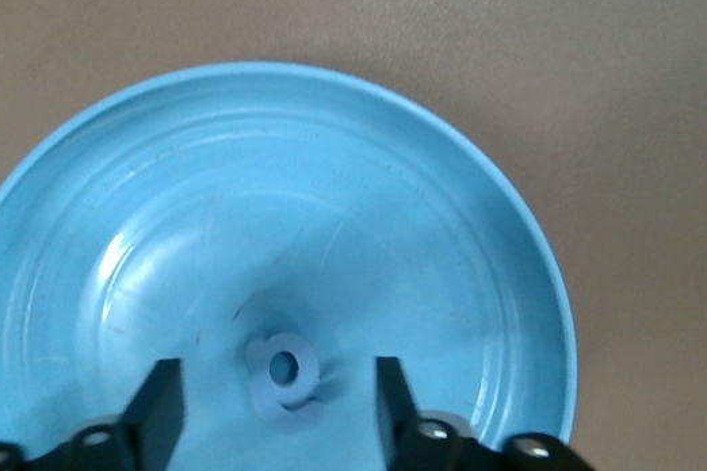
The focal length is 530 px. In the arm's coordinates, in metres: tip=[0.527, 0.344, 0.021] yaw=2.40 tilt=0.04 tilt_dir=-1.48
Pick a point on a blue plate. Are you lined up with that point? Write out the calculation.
Blue plate: at (271, 225)
Spot straight below the gripper: (281, 358)
Offset right in the image ≈ -0.004 m
Offset up in the image ≈ 0.047 m
Image right, in the arm's axes = (cos(yaw), sin(yaw)) = (cos(2.40), sin(2.40)) = (-0.737, 0.675)
Image up, in the arm's axes = (-sin(yaw), cos(yaw)) = (-0.675, -0.737)
Move = offset right * image right + offset up * image up = -0.004 * (-0.737, 0.675) + 0.047 * (-0.675, -0.737) = (-0.029, -0.037) m
Goal = tip + move = (0.527, 0.344) + (-0.029, -0.037) = (0.498, 0.307) m
Distance to move = sqrt((-0.029)^2 + (-0.037)^2) = 0.047 m
Lined up (within 0.02 m)? 0.047 >= 0.02, so no
